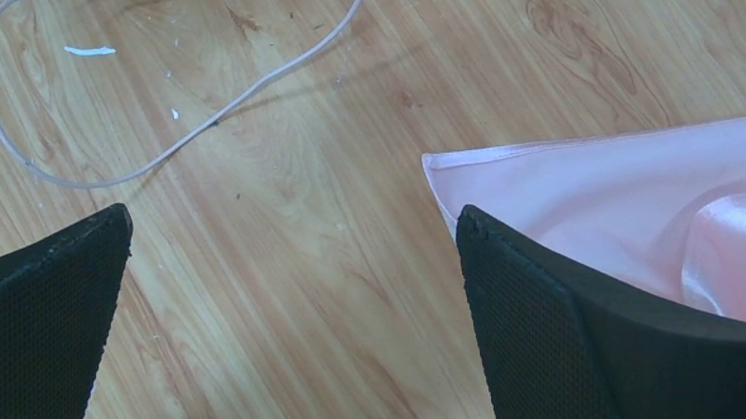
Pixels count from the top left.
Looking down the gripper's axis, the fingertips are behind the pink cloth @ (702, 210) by 3.2in.
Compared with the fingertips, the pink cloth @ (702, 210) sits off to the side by 8.4in right.
